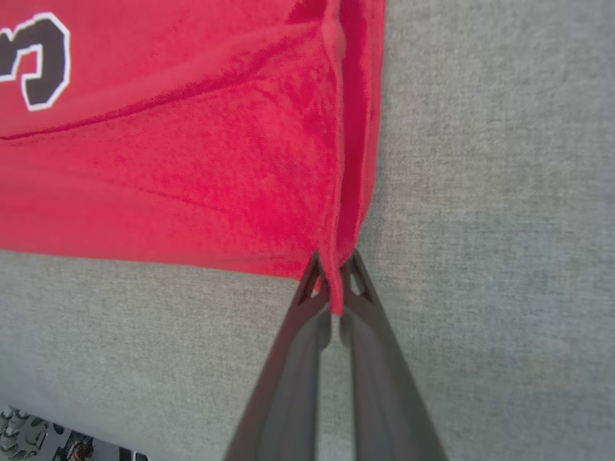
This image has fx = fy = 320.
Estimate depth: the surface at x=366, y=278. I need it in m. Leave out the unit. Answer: 0.086
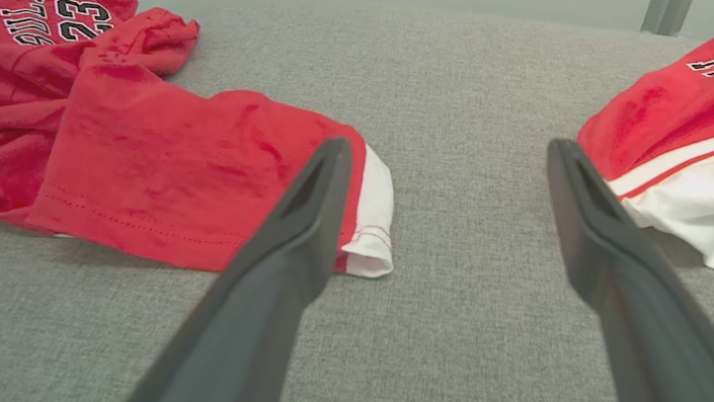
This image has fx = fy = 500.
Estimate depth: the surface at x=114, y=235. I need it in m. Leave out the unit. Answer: 0.228
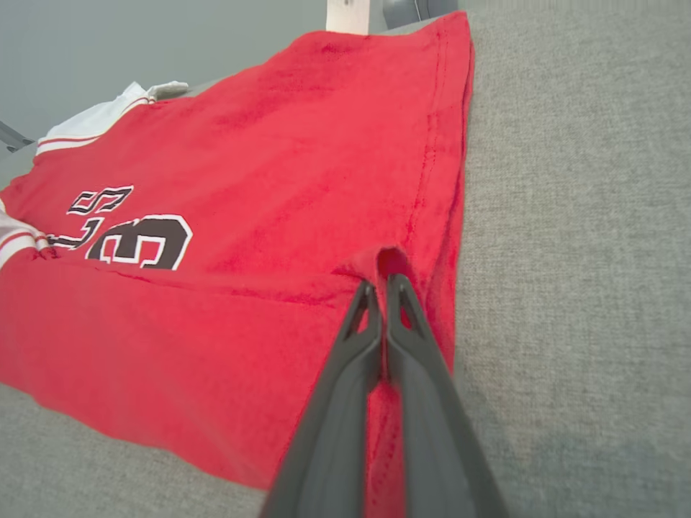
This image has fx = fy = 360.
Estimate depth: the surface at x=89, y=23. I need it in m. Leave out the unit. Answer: 0.619
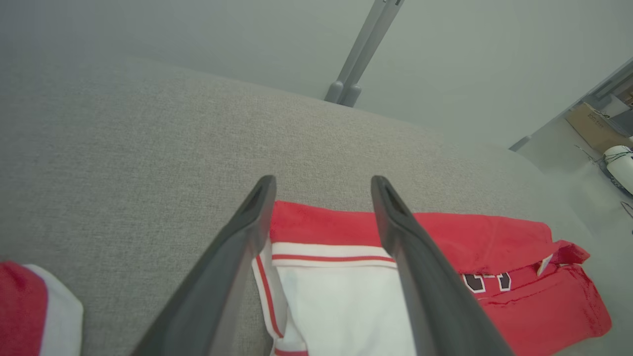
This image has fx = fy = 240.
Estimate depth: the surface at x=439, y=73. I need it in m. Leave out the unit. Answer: 0.743
